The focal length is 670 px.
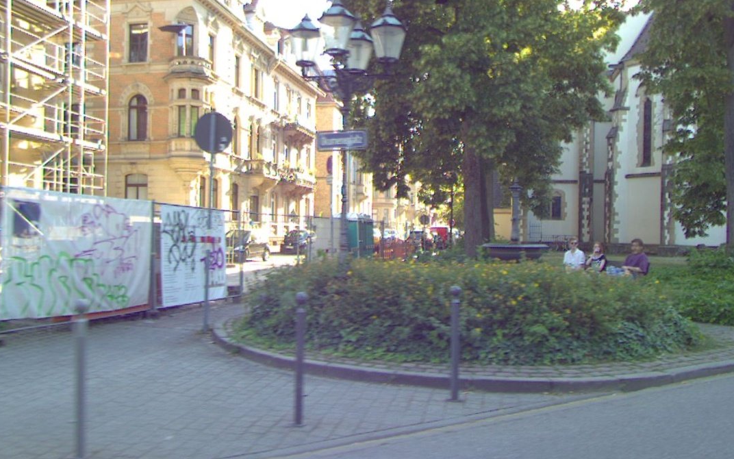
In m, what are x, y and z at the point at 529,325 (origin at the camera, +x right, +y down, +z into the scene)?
(1.80, 1.03, 7.68)

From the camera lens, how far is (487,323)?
7932 millimetres

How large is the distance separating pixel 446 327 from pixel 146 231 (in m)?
6.83

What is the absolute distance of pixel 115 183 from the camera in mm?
35315

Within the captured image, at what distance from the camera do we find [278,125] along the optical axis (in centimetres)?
4987

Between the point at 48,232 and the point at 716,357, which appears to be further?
the point at 48,232

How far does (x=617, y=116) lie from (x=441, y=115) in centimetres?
3388

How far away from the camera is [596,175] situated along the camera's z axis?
163 feet

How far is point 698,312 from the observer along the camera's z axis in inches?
462

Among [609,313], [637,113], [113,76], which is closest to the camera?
[609,313]

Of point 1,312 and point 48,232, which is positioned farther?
point 48,232

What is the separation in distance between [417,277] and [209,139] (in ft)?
12.4

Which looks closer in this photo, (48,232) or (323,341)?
(323,341)

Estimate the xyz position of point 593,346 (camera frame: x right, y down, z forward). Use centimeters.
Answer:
(260, 129, 802)

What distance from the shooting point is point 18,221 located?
858 centimetres

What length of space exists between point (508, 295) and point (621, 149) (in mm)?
40466

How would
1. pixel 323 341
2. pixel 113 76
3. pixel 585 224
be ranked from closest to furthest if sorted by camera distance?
pixel 323 341 → pixel 113 76 → pixel 585 224

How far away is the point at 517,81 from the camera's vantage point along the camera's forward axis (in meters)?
15.2

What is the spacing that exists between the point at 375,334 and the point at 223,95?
112 ft

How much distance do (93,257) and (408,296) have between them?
5.03m

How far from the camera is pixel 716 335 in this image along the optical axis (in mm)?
10029

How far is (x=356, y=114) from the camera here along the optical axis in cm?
2341

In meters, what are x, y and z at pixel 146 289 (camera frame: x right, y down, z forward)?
(-3.88, 1.01, 11.54)
